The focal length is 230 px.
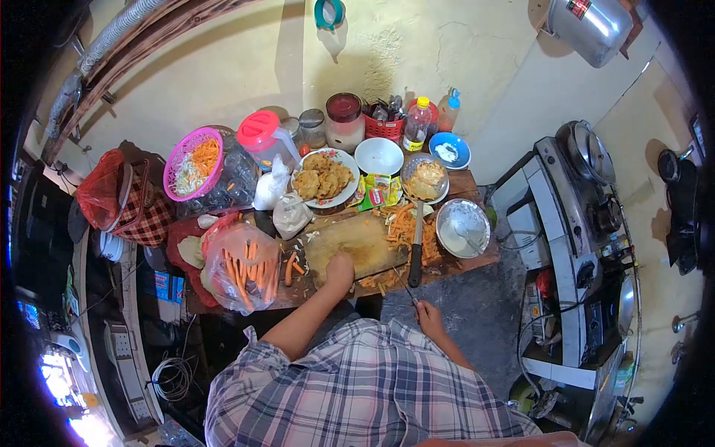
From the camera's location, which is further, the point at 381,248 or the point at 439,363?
the point at 381,248

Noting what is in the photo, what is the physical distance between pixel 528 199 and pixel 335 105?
142.6cm

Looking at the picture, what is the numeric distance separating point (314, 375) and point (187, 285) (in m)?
0.71

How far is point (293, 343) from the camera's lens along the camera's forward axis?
39.4cm

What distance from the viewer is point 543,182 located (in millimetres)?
1059

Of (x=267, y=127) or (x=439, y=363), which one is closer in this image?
(x=439, y=363)

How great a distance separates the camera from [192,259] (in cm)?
60.6

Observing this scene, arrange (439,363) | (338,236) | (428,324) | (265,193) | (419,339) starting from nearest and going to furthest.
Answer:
(439,363) → (419,339) → (428,324) → (265,193) → (338,236)

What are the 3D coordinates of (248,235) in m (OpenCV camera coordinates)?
(-0.349, 0.054, 0.647)

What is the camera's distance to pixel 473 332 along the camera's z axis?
135.0 cm

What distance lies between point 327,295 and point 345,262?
0.10 metres

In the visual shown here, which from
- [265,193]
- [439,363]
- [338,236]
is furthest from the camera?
[338,236]

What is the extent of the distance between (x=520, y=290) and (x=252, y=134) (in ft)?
6.42

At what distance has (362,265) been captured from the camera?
64.3 cm

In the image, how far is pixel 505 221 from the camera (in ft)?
5.24

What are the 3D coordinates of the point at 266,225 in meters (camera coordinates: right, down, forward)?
(-0.294, 0.024, 0.660)

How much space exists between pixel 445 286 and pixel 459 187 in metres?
0.91

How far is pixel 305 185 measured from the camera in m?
0.67

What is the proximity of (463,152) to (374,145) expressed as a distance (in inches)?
12.85

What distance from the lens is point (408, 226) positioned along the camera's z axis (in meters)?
0.68

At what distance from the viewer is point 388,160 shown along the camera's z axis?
75.1 cm

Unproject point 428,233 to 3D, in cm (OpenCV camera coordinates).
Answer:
(20.2, 4.7, 67.9)

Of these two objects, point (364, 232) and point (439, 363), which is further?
point (364, 232)
